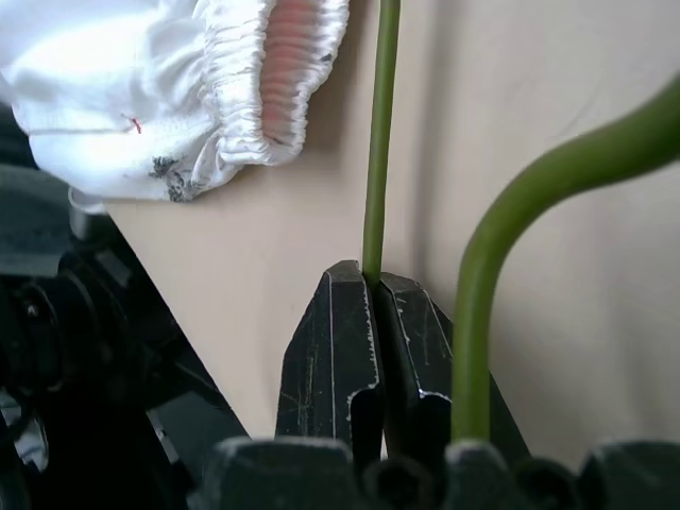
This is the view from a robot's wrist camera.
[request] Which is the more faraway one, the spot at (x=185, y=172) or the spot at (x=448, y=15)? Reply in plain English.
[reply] For the spot at (x=185, y=172) versus the spot at (x=448, y=15), the deeper object is the spot at (x=185, y=172).
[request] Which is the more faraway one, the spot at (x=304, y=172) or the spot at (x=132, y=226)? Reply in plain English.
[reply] For the spot at (x=304, y=172) versus the spot at (x=132, y=226), the deeper object is the spot at (x=132, y=226).
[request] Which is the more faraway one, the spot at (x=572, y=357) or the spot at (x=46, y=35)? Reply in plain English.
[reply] For the spot at (x=572, y=357) versus the spot at (x=46, y=35), the deeper object is the spot at (x=46, y=35).
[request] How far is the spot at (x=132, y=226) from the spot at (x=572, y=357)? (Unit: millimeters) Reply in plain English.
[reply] Measured in 3D, the distance from the spot at (x=132, y=226) to the spot at (x=572, y=357) is 151 mm.
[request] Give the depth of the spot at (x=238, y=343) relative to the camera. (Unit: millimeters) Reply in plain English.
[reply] Measured from the camera, the spot at (x=238, y=343) is 133 mm away.
